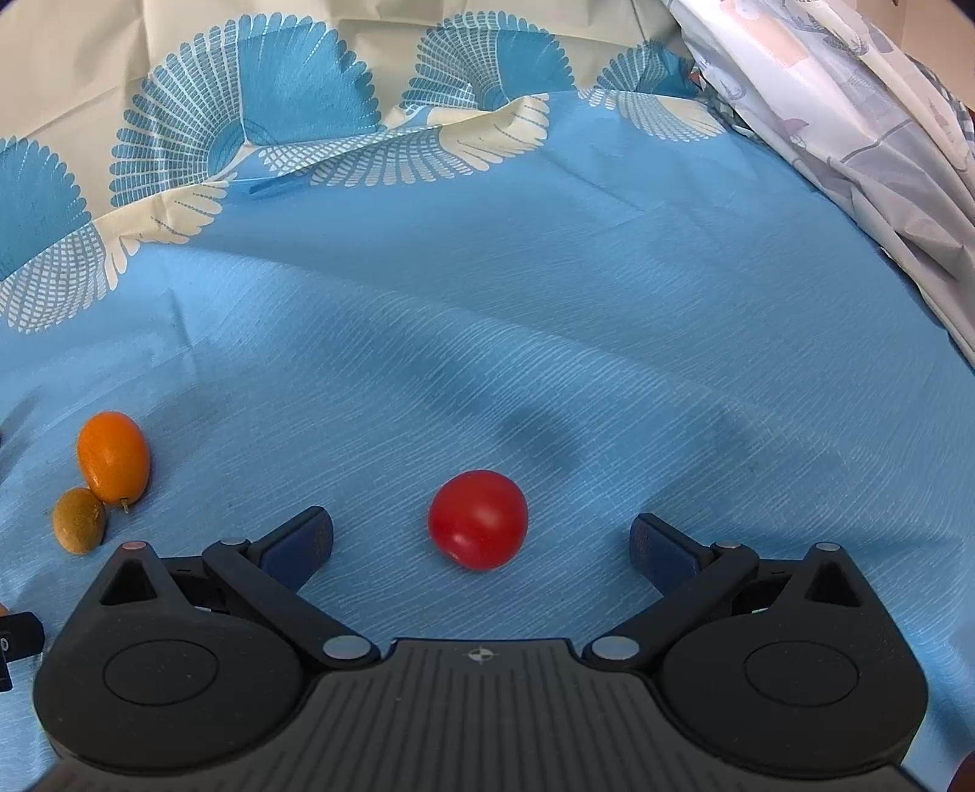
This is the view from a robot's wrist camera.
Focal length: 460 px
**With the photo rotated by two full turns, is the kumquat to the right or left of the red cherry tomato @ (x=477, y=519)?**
Left.

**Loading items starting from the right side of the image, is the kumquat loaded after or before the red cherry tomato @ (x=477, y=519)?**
After.

